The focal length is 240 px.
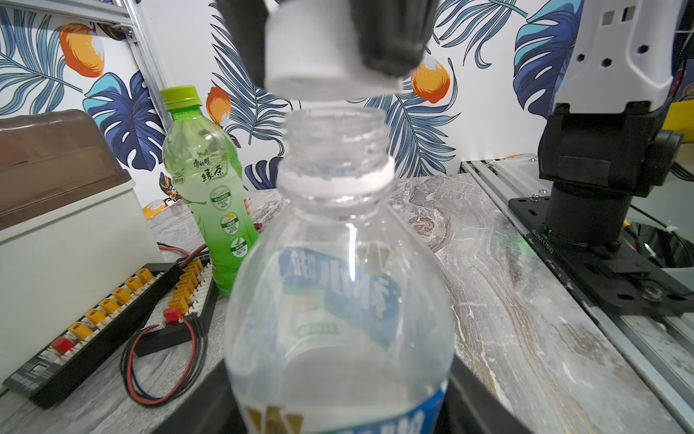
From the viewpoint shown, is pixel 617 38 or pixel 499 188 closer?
pixel 617 38

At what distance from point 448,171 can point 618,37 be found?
40.0 centimetres

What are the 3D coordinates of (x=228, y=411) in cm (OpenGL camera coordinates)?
(-3.0, -5.1, -6.4)

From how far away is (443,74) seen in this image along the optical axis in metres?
0.512

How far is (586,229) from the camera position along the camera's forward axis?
25.8 centimetres

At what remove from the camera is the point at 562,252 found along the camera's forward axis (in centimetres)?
27.2

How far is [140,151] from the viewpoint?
59.9cm

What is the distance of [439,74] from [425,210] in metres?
0.290

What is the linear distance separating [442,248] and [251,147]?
1.795ft

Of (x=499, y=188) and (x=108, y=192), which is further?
(x=499, y=188)

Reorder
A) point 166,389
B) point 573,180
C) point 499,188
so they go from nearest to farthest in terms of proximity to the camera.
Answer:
point 166,389 → point 573,180 → point 499,188

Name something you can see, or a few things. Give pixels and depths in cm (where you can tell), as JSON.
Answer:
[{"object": "clear bottle", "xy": [338, 301]}, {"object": "green bottle", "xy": [210, 196], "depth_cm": 23.9}, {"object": "whitish cap", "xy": [322, 56]}, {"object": "connector board", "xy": [112, 301], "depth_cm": 26.8}]

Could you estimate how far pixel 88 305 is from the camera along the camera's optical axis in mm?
275

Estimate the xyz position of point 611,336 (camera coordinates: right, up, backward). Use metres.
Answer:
(0.221, -0.101, -0.200)

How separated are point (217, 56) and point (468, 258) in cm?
65.8

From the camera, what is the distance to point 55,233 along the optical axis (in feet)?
0.817

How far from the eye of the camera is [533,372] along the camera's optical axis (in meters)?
0.185

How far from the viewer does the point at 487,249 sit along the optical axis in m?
0.309
